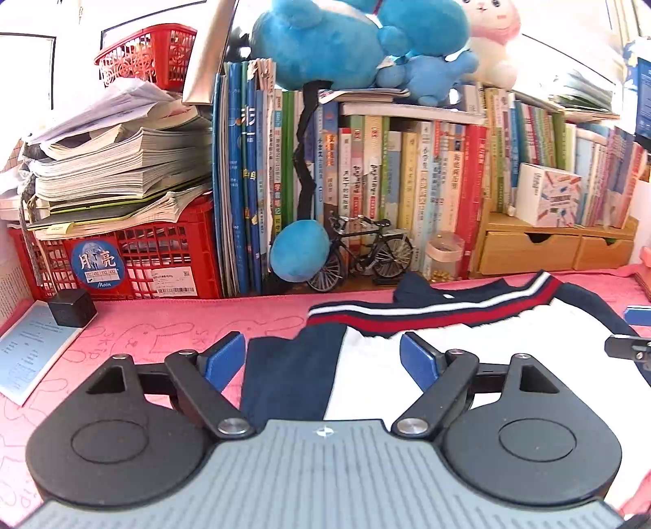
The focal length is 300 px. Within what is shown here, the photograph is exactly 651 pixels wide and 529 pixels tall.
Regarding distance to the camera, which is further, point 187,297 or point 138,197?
point 187,297

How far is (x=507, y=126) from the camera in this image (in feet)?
1.30

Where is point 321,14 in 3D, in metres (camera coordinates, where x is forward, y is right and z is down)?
(0.260, -0.003, -0.285)

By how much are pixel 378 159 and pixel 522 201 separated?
262 mm

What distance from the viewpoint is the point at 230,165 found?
12.73 inches

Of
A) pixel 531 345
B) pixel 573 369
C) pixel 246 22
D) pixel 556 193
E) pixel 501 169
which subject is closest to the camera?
pixel 573 369

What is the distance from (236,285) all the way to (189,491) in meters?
0.35

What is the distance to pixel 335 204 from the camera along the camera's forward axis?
396mm

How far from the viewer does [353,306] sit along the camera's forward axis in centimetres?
30.0

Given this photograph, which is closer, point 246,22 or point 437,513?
point 437,513

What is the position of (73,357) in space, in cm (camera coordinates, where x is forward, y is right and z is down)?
(25.4, -29.5, 11.0)

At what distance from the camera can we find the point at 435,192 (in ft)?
1.34

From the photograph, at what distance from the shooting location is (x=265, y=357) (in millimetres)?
236

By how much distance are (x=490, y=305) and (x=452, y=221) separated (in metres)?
0.17

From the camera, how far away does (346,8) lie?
0.28 m

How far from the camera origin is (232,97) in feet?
0.95

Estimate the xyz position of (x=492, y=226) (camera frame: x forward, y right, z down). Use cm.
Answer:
(40.3, 25.2, -5.6)

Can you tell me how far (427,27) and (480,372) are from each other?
1.352ft

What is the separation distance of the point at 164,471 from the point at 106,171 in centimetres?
31.3

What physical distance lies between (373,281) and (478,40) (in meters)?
0.45

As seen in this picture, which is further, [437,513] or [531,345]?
[531,345]

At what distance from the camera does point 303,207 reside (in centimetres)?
35.6

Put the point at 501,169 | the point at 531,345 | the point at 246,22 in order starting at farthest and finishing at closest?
the point at 501,169 → the point at 246,22 → the point at 531,345
